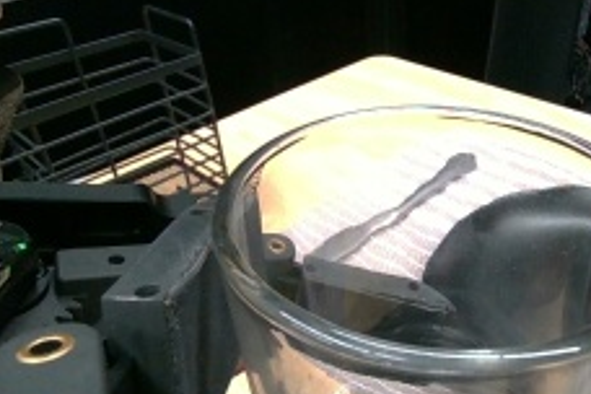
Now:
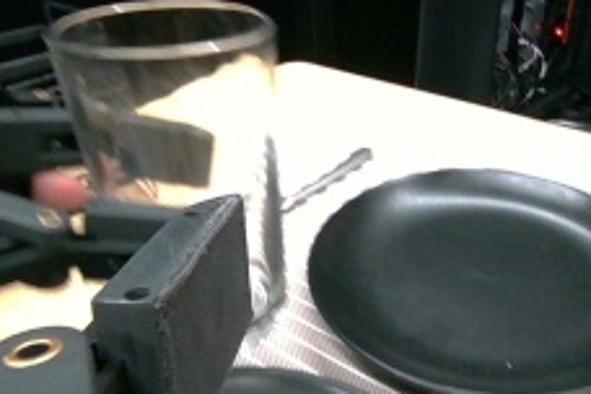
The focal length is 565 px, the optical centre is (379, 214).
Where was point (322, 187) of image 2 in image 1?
[422, 200]
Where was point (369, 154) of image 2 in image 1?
[471, 162]
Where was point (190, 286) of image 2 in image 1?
on the gripper
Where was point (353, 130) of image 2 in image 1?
[450, 134]
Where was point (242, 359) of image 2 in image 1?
out of view
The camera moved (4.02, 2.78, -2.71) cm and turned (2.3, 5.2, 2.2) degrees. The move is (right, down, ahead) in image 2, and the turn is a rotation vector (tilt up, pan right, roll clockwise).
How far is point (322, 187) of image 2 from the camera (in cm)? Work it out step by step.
In image 1: (422, 200)
Lens distortion: small
Corrected for the turn = (422, 200) rotated by (-2.3, -5.2, -2.2) degrees = (371, 222)
Parallax in x = 371 - 322 = 49 px
Pixels from centre = 371 - 379 = -8 px
Depth = (focal length · move right - pixels from centre · move ahead) / parallax = (565 · 4.02 - (-8) · (-2.71)) / 49 = (2271.3 - 21.68) / 49 = 2249.62 / 49 = 45.9 cm
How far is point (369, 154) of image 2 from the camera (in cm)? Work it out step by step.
In image 1: (471, 162)
Lens distortion: small
Corrected for the turn = (471, 162) rotated by (-2.3, -5.2, -2.2) degrees = (417, 183)
Parallax in x = 417 - 369 = 48 px
Pixels from centre = 417 - 379 = 38 px
Depth = (focal length · move right - pixels from centre · move ahead) / parallax = (565 · 4.02 - 38 · (-2.71)) / 48 = (2271.3 - (-102.98)) / 48 = 2374.28 / 48 = 49.5 cm
